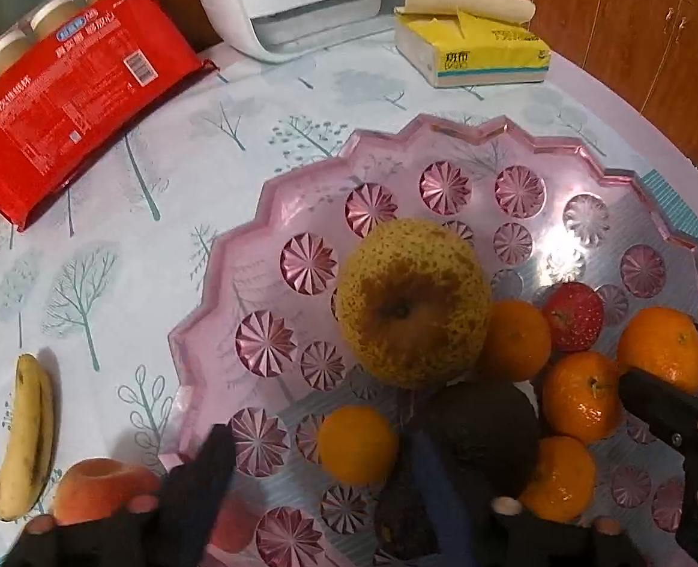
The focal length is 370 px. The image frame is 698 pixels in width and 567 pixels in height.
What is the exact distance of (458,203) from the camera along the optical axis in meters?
0.194

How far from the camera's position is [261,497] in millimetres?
120

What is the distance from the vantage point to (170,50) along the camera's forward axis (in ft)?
1.057

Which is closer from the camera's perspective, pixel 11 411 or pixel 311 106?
pixel 11 411

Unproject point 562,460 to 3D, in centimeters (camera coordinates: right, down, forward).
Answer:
(9.2, 6.9, 12.3)

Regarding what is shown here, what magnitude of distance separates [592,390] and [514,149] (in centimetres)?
12.9

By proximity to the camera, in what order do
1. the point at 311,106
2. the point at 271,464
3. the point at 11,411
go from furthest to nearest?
the point at 311,106 > the point at 11,411 > the point at 271,464

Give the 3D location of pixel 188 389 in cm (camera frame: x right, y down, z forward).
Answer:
(-6.1, 3.9, 12.5)

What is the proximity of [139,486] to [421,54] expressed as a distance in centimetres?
39.9

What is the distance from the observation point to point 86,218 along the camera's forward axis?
0.283m

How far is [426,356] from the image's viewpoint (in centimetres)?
13.4

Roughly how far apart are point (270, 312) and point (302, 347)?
2.2cm

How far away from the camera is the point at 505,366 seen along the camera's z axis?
0.510 feet

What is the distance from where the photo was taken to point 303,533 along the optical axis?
119mm

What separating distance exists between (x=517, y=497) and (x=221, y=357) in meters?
0.131

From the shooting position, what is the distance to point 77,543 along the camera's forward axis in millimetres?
49

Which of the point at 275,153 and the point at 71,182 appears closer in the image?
the point at 275,153

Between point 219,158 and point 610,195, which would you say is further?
point 219,158

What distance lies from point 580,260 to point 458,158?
88 mm

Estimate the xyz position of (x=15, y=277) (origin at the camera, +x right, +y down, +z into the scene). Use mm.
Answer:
(-339, -23, 265)

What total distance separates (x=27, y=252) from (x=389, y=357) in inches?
15.18

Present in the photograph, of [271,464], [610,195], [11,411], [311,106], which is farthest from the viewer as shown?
[311,106]

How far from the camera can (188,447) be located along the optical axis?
4.48 inches
